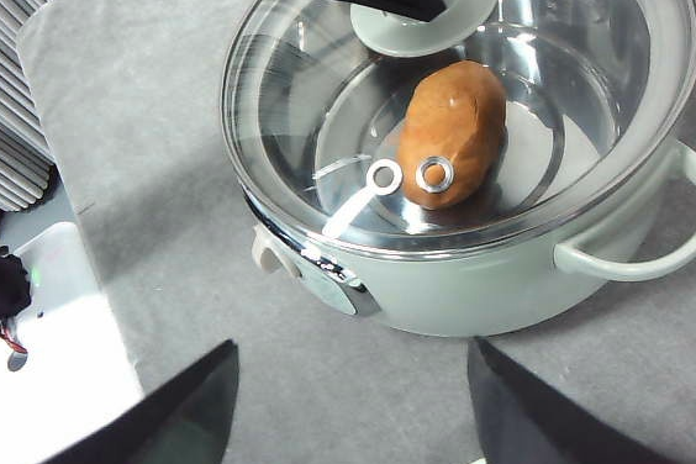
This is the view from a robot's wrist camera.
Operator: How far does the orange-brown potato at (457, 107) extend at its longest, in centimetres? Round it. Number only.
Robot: 9
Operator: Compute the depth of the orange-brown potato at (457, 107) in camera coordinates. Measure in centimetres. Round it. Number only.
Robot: 31
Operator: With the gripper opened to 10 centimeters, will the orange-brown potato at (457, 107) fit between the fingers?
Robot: Yep
